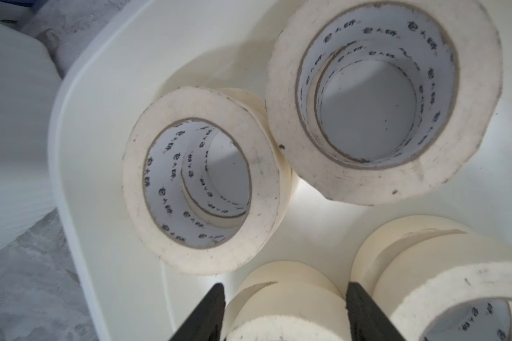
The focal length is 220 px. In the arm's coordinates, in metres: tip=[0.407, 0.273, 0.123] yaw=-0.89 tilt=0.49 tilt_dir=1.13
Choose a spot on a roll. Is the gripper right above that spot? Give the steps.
Roll: pixel (384, 88)
Spot straight below the gripper: (315, 229)
Offset right in the picture ≈ 0.058 m
Offset up in the picture ≈ 0.116 m
Picture right, in the arm's axes = (cos(yaw), sin(yaw)) = (cos(-0.89), sin(-0.89)) = (0.629, -0.777)
Picture up, in the arm's axes = (-sin(yaw), cos(yaw)) = (0.777, 0.629)
Move = offset right · picture right + offset up · picture up = 0.058 · (0.629, -0.777) + 0.116 · (0.777, 0.629) = (0.127, 0.028) m
Target = tip + move = (0.407, 0.273) + (0.127, 0.028) = (0.534, 0.301) m
Length of the move = √(0.127² + 0.028²) = 0.130 m
Lined up (within 0.02 m)? 0.130 ≥ 0.02, so no
